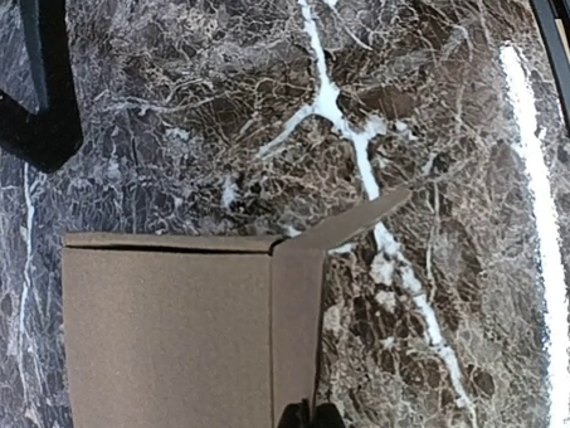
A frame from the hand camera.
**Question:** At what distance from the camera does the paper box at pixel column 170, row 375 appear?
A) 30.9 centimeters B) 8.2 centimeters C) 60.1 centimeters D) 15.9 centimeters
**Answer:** D

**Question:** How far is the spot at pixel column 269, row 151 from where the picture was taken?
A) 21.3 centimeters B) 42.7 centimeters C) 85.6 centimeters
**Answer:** A

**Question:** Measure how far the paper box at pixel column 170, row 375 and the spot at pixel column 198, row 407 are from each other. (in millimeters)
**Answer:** 17 millimeters

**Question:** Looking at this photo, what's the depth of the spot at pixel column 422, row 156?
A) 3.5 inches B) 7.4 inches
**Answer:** B

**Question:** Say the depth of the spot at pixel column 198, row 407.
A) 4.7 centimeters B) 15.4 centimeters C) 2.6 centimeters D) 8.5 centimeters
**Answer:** B

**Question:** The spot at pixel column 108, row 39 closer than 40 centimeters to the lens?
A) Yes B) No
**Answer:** A

